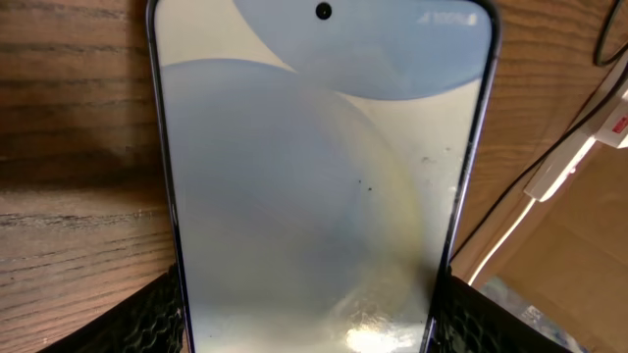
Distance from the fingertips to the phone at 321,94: 5.8 centimeters.
